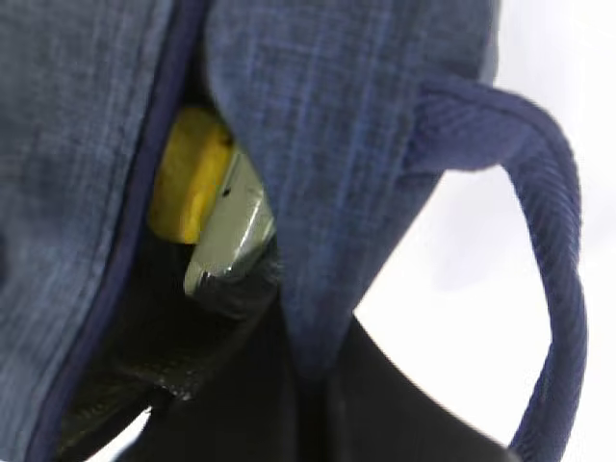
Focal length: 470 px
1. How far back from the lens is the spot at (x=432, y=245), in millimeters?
Roughly 316 millimeters from the viewpoint.
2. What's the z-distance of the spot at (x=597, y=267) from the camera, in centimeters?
About 31.8 centimeters from the camera.
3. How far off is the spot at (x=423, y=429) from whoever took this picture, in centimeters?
Approximately 6.2 centimeters.
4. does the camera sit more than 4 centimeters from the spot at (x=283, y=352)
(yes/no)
Yes.
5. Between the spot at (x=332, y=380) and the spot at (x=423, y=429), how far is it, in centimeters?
The distance is about 1.8 centimeters.
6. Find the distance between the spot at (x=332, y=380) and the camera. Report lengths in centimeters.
7.7 centimeters or so.
